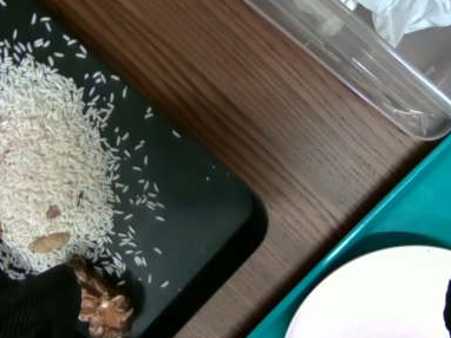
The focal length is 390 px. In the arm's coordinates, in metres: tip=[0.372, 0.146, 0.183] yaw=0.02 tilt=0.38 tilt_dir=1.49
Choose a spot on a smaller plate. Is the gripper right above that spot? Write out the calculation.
Smaller plate: at (370, 317)
Where the gripper would land: (252, 176)
Error right in the image ≈ 0.090 m
Error up in the image ≈ -0.106 m
Image right, in the arm's axes = (cos(yaw), sin(yaw)) = (cos(0.02), sin(0.02)) = (1.000, 0.020)
Image up, in the arm's axes = (-sin(yaw), cos(yaw)) = (-0.020, 1.000)
Move = error right · image right + error up · image up = 0.090 · (1.000, 0.020) + (-0.106) · (-0.020, 1.000) = (0.092, -0.104) m
New position = tip + move = (0.372, 0.146) + (0.092, -0.104) = (0.464, 0.042) m
Distance to move = √(0.092² + (-0.104)²) = 0.139 m
Lined up (within 0.02 m)? 0.139 ≥ 0.02, so no
